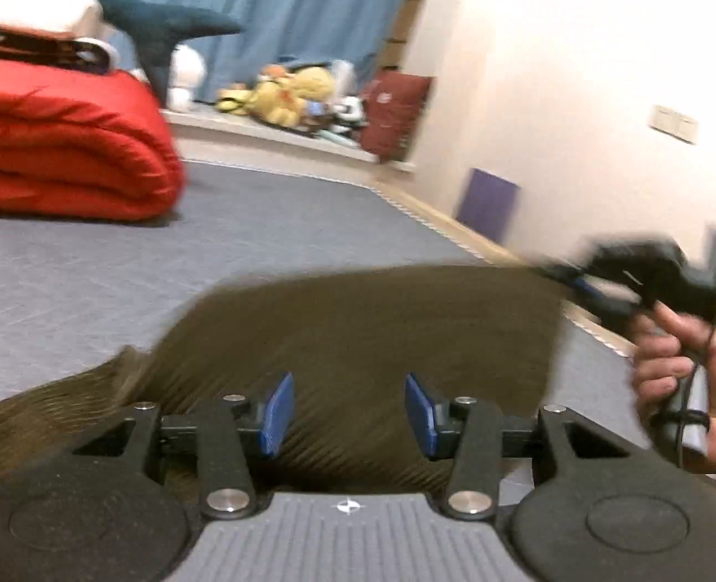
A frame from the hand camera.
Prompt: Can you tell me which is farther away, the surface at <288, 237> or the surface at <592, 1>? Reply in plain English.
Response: The surface at <592, 1> lies farther out.

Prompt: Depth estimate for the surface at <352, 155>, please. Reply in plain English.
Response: Roughly 1.56 m from the viewpoint.

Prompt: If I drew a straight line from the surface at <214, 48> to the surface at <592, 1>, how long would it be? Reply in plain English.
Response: Around 1.73 m.

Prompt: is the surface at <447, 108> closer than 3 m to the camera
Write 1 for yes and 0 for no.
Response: 1

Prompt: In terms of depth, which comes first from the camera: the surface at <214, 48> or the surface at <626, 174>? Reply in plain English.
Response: That's the surface at <626, 174>.

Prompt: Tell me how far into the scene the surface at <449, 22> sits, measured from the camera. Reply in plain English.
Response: The camera is 1.48 m from the surface at <449, 22>.

